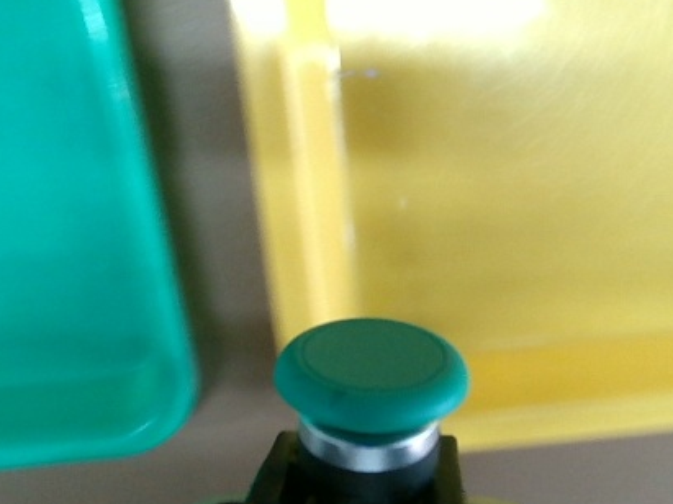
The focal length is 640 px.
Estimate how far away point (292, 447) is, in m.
0.148
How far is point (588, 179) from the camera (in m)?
0.224
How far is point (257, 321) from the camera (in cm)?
23.3
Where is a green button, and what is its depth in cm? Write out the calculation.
Pixel: (354, 375)
Endpoints: (275, 377), (467, 377)
Span in pixels = 467 − 275 = 192 px
True span ≈ 3.9 cm
Distance = focal length × true span ÷ span in pixels = 640 × 3.9 ÷ 192 = 13.0 cm
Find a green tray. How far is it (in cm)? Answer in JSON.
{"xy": [38, 337], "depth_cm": 22.9}
